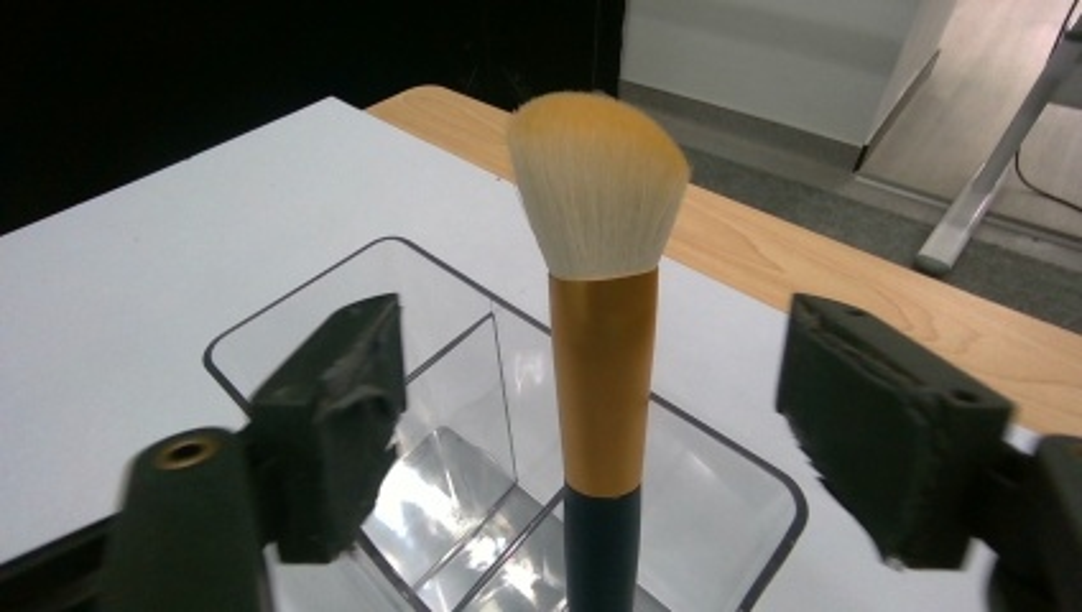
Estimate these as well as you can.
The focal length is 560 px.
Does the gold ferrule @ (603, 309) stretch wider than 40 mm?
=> No.
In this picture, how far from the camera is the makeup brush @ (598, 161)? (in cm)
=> Approx. 8.9 cm.
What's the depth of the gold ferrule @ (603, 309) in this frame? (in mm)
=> Approx. 100 mm.
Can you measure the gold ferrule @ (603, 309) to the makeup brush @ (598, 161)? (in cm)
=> Approx. 2.7 cm.
